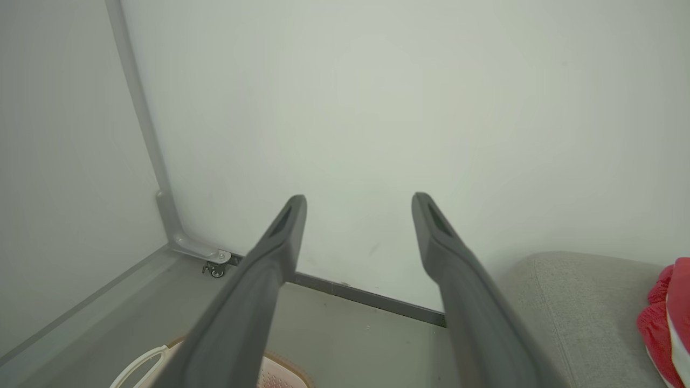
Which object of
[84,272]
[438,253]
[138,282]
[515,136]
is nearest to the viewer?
[438,253]

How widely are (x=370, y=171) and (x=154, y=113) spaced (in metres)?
0.562

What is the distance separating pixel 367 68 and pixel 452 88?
0.141m

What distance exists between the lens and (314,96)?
0.502 meters

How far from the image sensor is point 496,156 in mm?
439

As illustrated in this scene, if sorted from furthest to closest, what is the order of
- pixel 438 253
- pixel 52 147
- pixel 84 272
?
1. pixel 84 272
2. pixel 52 147
3. pixel 438 253

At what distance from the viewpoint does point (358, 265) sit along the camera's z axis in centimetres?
66.3

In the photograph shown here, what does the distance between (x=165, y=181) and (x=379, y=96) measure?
0.640 metres

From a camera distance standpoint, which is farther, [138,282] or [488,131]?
[138,282]

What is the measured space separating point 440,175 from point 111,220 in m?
0.750

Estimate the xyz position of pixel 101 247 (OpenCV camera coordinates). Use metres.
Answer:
(-0.576, 0.135, 0.606)

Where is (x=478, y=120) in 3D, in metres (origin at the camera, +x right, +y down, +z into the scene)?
(0.213, -0.112, 0.424)

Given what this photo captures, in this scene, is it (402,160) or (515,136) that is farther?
(402,160)

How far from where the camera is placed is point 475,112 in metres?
0.420

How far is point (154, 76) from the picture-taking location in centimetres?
60.4

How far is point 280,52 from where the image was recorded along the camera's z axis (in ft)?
1.599

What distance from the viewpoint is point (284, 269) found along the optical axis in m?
0.085

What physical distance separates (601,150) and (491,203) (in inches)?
6.76

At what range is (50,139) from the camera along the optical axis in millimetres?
485

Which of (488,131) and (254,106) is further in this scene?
(254,106)

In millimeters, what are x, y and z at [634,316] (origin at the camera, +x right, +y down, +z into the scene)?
(323, 141, 279)

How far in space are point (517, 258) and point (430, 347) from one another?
0.294 meters

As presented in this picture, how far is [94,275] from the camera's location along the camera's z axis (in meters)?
0.600
